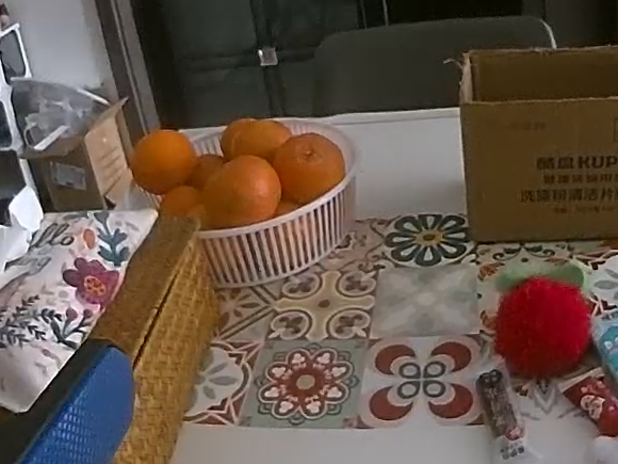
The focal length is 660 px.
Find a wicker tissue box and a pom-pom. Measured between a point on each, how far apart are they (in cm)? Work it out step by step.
Wicker tissue box: pixel (159, 316), depth ≈ 44.9 cm
Pom-pom: pixel (538, 325), depth ≈ 45.5 cm
Offset across the image ≈ 27.7 cm
Depth offset = 45.5 − 44.9 = 0.6 cm
Total distance = √(offset across the image² + depth offset²) = √(27.7² + 0.6²) = 27.7 cm
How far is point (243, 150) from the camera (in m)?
0.654
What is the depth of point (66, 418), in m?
0.087
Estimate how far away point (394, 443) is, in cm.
43.1
